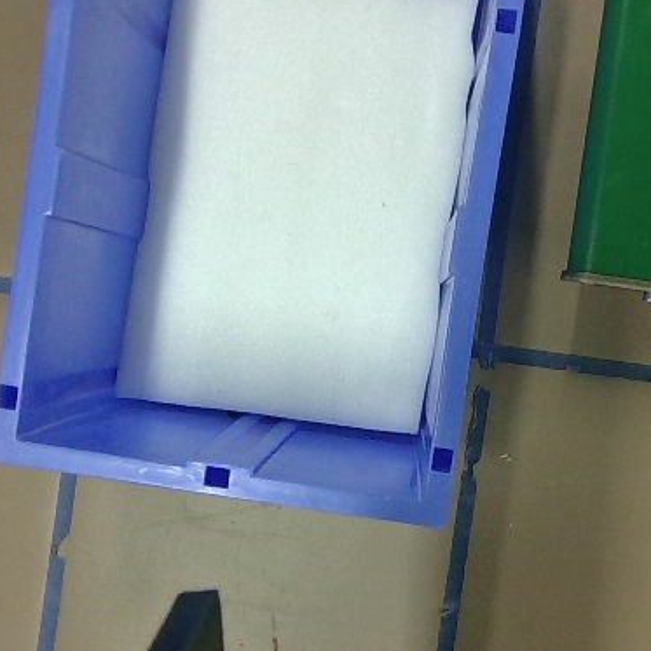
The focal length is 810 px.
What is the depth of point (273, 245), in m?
0.451
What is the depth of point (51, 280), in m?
0.363
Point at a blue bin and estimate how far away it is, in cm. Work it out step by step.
Location: (60, 419)
Opposite edges: (32, 149), (488, 212)
Apparent span = sqrt((488 - 32)^2 + (212 - 149)^2) = 460 px
Physical span: about 19.9 cm
Distance = focal length * physical span / apparent span = 810 * 19.9 / 460 = 35.0 cm
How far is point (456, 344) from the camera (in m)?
0.346
